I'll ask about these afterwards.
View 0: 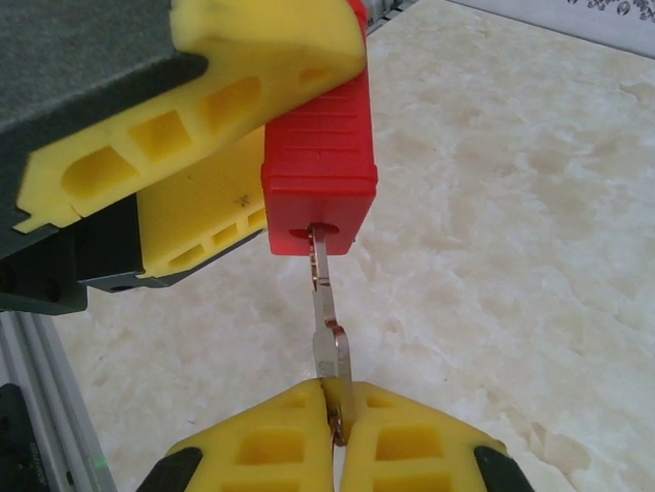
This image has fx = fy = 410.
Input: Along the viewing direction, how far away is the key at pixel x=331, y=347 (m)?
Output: 0.078
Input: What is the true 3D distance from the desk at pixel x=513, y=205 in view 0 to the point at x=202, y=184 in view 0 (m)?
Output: 0.363
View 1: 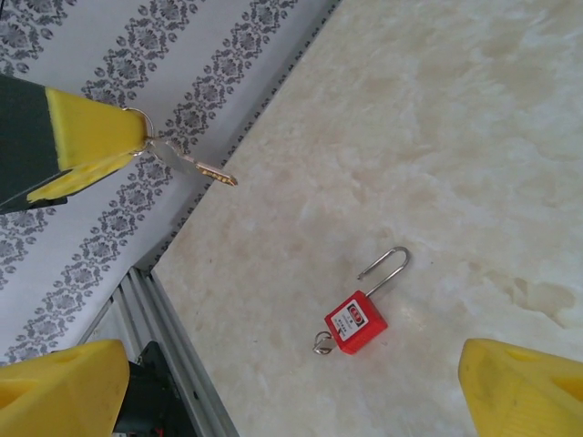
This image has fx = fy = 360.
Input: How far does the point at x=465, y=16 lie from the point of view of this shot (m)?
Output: 0.433
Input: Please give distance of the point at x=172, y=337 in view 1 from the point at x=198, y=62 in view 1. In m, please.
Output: 0.470
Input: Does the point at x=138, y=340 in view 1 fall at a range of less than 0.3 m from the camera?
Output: no
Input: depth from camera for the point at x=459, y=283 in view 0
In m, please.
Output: 0.365
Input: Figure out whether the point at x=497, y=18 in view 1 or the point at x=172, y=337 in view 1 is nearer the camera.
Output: point at x=497, y=18 in view 1
